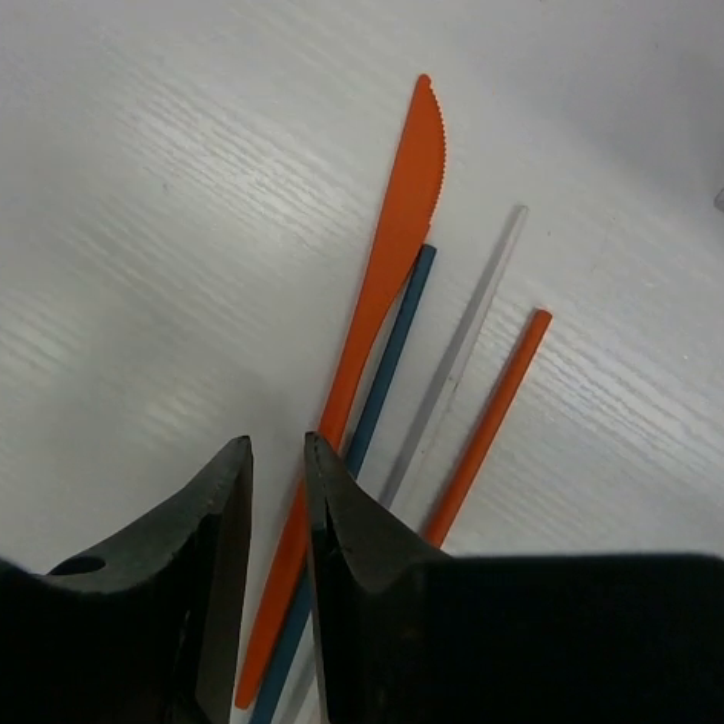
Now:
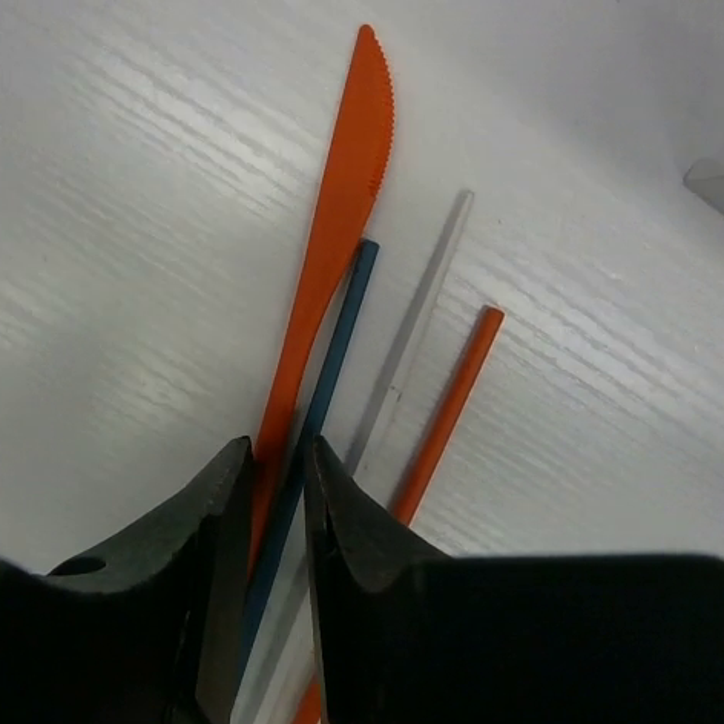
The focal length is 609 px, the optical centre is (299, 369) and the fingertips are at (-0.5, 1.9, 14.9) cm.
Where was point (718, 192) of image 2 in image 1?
out of view
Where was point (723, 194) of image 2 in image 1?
out of view
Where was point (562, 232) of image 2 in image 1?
[605, 244]
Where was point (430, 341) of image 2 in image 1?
[484, 338]
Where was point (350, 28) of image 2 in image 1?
[409, 79]
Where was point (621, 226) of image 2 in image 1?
[658, 240]
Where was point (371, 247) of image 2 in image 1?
[430, 250]
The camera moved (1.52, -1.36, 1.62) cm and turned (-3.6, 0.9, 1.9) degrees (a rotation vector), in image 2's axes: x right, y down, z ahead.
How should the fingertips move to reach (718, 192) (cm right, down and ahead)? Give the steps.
Same point in image 1: out of view, so can't triangulate
Estimated depth ≈ 13.5 cm
Right of the camera ≈ 9.5 cm
Down from the camera ≈ -4.0 cm
Offset = (right, down, depth) - fingertips = (9.5, -4.0, 13.5) - (-0.5, 1.9, 14.9) = (10.0, -5.9, -1.4) cm
If I closed now, would that point be between the fingertips? no
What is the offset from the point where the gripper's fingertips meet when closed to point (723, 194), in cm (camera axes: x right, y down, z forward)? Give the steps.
Same point in image 1: out of view, so can't triangulate
Estimated depth ≈ 13.5 cm
Right of the camera ≈ 9.6 cm
Down from the camera ≈ -4.0 cm
Offset = (right, down, depth) - fingertips = (9.6, -4.0, 13.5) - (-0.5, 1.9, 14.9) = (10.1, -5.9, -1.4) cm
If I closed now, would that point be between the fingertips? no
